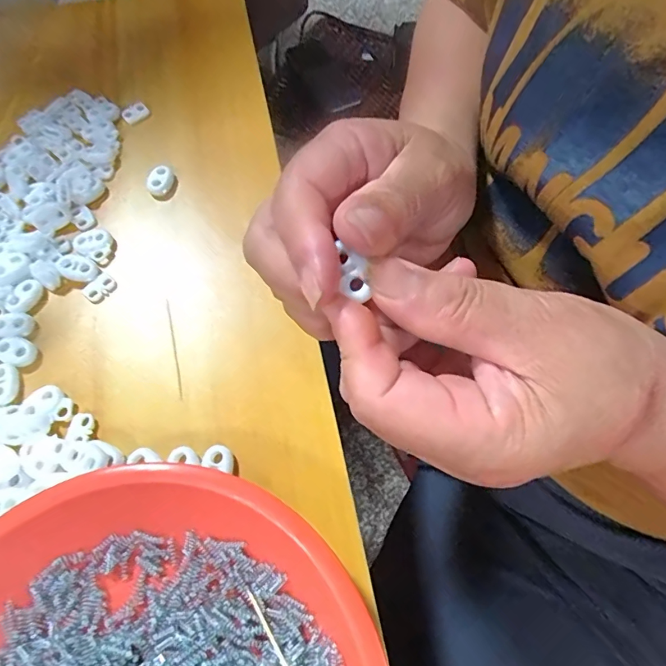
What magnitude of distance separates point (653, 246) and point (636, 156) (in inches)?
1.32

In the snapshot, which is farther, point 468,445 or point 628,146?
point 628,146

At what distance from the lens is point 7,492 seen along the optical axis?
0.207 meters

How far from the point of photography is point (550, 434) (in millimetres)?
125

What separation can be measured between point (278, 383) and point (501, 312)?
0.137m

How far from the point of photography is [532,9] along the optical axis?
19.2 cm

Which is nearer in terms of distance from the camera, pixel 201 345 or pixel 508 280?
pixel 508 280

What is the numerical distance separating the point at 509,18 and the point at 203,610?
0.296 meters

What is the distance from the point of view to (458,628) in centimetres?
26.4

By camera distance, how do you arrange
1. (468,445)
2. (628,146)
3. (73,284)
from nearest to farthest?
(468,445)
(628,146)
(73,284)

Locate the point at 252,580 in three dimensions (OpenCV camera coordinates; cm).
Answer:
(-3.4, 10.6, 19.1)

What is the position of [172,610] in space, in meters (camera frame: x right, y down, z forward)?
(-0.067, 0.116, 0.188)

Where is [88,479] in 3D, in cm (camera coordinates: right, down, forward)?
(-10.6, 6.3, 19.3)

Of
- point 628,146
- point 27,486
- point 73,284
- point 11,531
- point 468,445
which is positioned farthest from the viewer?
point 73,284

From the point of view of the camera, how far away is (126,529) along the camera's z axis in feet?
0.650

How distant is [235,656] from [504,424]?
148 millimetres

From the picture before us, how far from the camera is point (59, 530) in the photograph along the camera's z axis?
7.53 inches

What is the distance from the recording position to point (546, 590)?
0.861 feet

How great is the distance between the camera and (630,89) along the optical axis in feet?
0.534

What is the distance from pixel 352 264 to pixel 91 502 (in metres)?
0.154

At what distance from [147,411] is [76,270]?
0.098m

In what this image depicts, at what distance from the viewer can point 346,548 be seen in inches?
7.93

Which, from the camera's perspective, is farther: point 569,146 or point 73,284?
point 73,284
